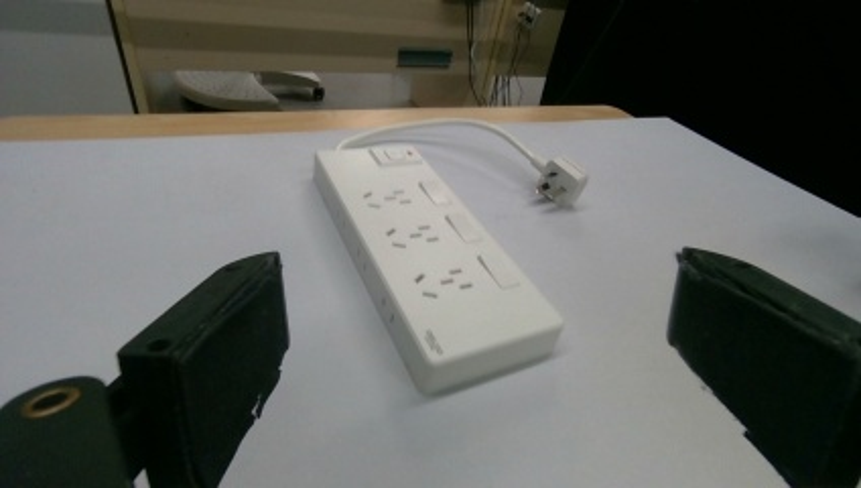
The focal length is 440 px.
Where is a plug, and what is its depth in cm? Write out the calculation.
Location: (563, 177)
Endpoints: (542, 171), (582, 191)
Size in pixels = √((582 - 542)² + (191 - 171)²) = 45 px
Physical size ≈ 3.8 cm
Distance from the camera = focal length · physical size / size in pixels = 440 · 3.8 / 45 = 37.2 cm
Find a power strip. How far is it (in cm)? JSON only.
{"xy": [470, 320], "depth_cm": 23.1}
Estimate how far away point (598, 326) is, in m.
0.278
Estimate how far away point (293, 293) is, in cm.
25.8
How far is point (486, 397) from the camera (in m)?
0.223
